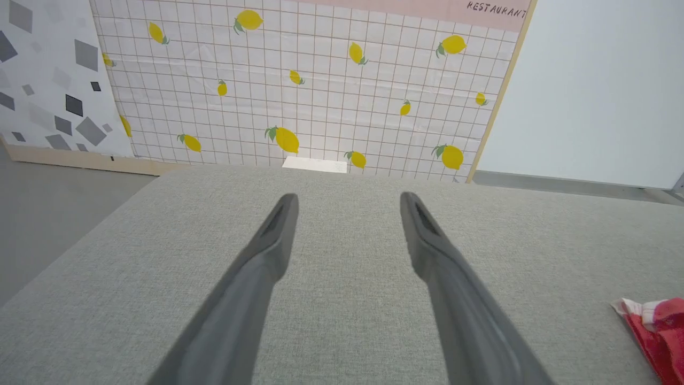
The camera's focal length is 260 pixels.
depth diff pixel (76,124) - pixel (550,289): 61.3 cm
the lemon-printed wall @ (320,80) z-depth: 77.3 cm
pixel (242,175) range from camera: 38.6 cm
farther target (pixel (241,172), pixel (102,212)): pixel (102,212)
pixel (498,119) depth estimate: 97.1 cm
